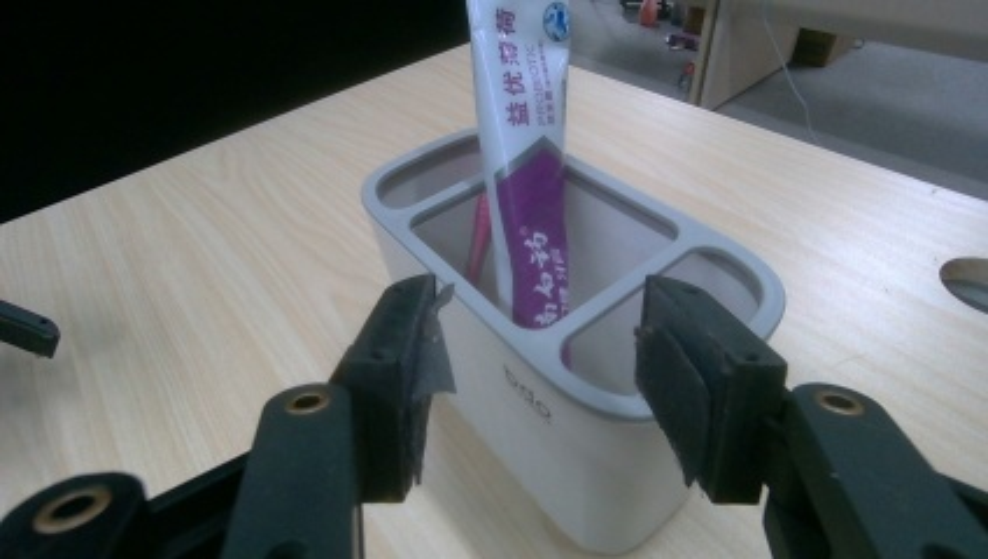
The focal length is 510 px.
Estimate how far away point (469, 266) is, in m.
0.20
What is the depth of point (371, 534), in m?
0.21
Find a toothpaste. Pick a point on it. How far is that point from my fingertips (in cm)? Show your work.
Where the fingertips would meet: pixel (533, 308), depth ≈ 11.2 cm
Toothpaste: pixel (520, 29), depth ≈ 17.1 cm
Ahead = object depth - fingertip depth = 17.1 - 11.2 = 5.9 cm
Right of the fingertips ≈ 0.1 cm
Down from the fingertips ≈ -9.2 cm
Distance = √(ahead² + right² + down²) = √(5.9² + 0.1² + (-9.2)²) = 10.9 cm
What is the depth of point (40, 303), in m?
0.34
